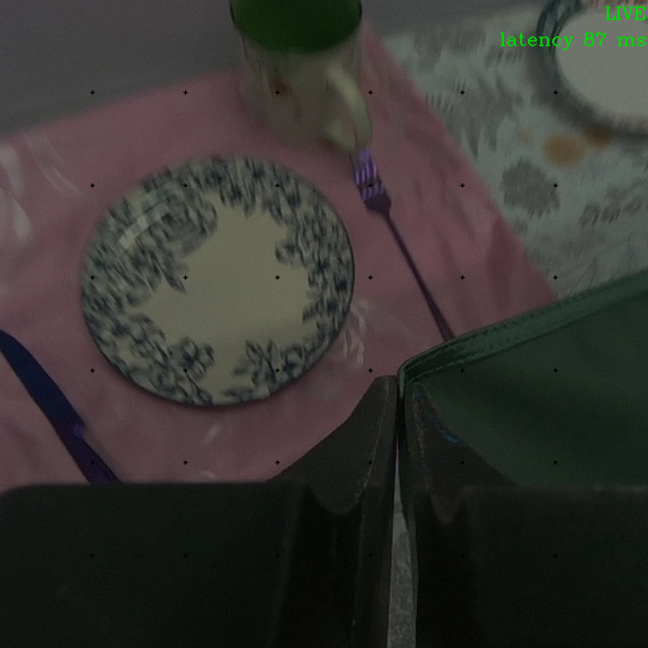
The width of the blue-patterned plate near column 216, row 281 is 22 cm.
